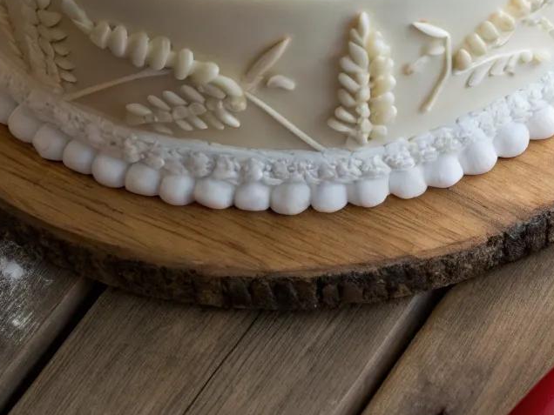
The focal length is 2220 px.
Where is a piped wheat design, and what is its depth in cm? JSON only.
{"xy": [365, 87], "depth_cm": 77.7}
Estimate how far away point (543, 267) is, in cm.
82.1
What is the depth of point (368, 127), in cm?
79.5
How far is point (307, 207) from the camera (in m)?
0.806
